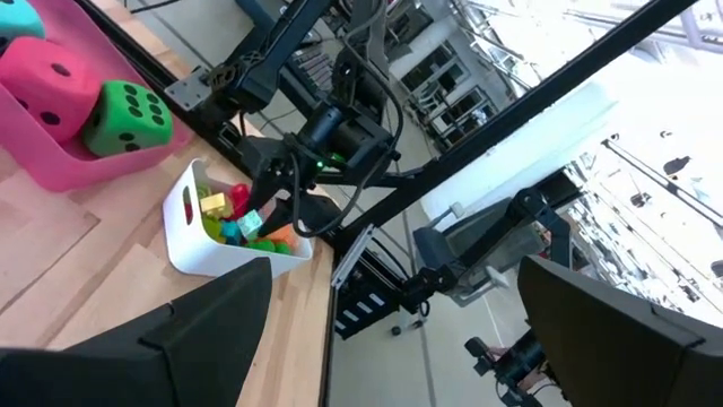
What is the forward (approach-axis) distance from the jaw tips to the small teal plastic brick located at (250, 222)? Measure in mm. Approximately 378 millimetres.
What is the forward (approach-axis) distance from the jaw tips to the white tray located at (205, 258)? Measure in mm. Approximately 301 millimetres.
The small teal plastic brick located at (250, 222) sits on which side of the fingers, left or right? Left.
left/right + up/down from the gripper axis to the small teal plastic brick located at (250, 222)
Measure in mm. Left by 172 millimetres, down by 140 millimetres.
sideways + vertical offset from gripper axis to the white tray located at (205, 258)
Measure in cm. Left by 20.7 centimetres, down by 15.6 centimetres.
